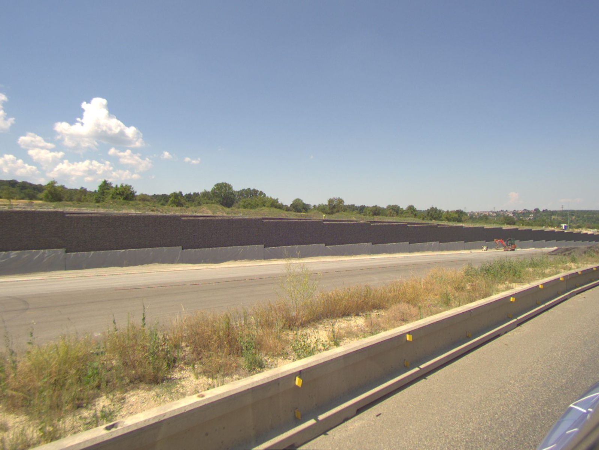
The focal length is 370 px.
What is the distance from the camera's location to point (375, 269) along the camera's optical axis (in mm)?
31147

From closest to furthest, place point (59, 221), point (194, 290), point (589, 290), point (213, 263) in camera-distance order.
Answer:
point (589, 290)
point (194, 290)
point (59, 221)
point (213, 263)

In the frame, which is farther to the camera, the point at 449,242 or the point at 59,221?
the point at 449,242

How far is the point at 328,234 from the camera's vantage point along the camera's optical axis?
164 ft

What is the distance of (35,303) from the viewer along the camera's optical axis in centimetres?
1572

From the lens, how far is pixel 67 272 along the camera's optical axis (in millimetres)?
26421

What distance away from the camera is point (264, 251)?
4259 centimetres

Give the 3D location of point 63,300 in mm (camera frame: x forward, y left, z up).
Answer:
(16405, 10699, -3283)

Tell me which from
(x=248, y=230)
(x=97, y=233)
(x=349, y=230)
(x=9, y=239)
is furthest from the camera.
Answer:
(x=349, y=230)

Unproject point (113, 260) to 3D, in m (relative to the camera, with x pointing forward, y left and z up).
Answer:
(31.79, 16.20, -2.97)

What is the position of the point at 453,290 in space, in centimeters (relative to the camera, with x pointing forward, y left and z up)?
(1239, -504, -203)

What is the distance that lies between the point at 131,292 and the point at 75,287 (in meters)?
4.23

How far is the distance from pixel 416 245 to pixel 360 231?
14677 mm

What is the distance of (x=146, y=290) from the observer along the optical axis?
1937 centimetres

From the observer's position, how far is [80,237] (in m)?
30.3

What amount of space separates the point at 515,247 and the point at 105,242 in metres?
75.1

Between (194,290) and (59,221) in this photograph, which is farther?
(59,221)

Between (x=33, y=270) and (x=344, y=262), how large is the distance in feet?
89.4

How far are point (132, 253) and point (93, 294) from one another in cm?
1549

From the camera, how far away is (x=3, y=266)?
26.6 meters

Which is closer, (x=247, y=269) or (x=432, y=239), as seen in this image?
(x=247, y=269)

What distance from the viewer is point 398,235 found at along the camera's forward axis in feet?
199

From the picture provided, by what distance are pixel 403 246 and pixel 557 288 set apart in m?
54.7
